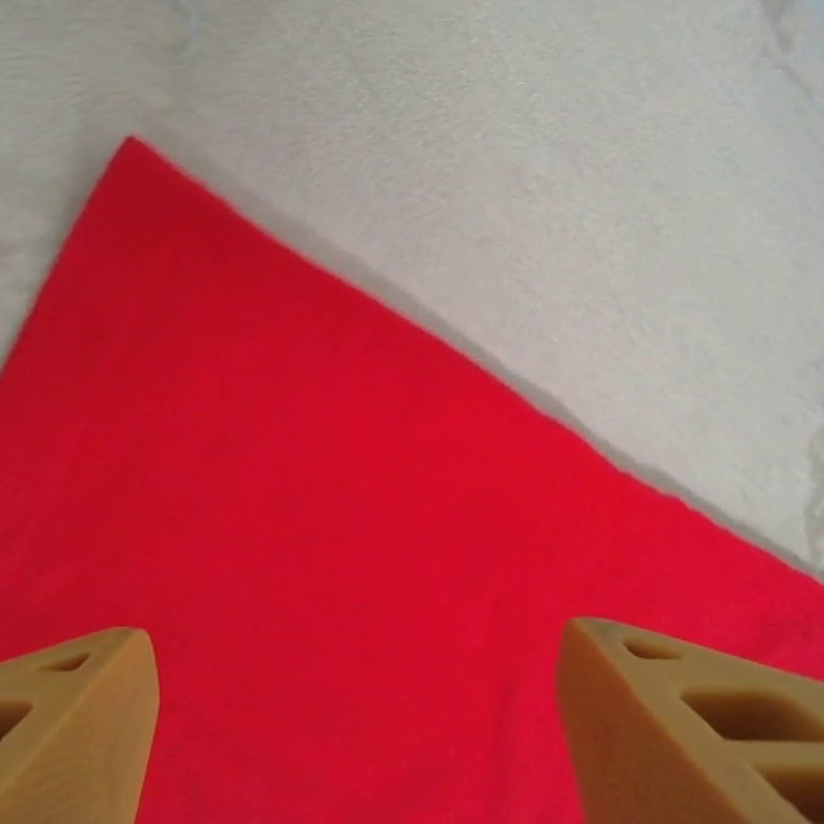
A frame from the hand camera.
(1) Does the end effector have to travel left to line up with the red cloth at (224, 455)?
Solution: Yes.
